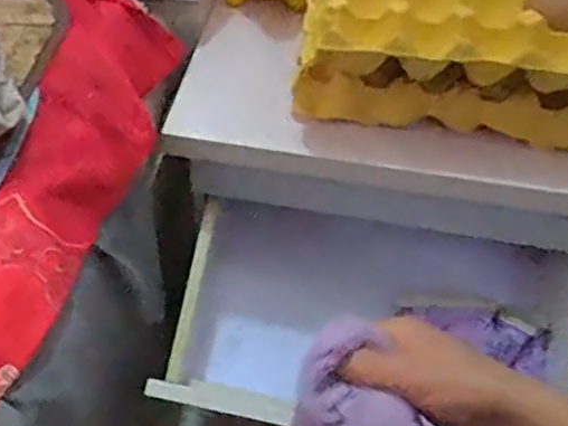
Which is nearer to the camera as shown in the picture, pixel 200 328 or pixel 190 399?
pixel 190 399

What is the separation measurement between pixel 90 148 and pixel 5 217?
0.348 feet

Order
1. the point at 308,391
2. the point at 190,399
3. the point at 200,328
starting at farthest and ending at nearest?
the point at 200,328
the point at 190,399
the point at 308,391

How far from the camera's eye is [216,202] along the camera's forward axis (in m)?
0.653

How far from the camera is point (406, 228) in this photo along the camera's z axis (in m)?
0.669

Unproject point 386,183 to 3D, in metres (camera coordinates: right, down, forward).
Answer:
(0.088, -0.024, 0.616)

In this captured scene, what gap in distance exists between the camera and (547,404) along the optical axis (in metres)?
0.413

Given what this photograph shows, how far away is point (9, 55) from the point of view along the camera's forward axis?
584 millimetres

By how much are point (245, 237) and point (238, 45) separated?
0.203 m

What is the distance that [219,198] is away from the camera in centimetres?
64.9

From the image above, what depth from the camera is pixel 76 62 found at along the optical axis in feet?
1.905

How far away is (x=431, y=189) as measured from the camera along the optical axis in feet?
2.017

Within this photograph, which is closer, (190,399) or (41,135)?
(41,135)

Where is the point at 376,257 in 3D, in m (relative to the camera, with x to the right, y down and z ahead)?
(0.092, 0.047, 0.707)

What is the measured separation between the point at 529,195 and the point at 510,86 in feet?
0.302

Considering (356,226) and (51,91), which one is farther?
(356,226)

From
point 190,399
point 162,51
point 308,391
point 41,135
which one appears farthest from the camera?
point 162,51

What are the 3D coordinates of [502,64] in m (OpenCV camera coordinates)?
(0.161, -0.110, 0.544)

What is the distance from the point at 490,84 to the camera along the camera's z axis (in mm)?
581

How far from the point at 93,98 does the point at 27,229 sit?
0.146m

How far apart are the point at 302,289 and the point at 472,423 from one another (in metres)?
0.342

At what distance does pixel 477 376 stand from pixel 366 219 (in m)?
0.264

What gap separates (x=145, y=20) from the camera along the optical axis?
648 millimetres
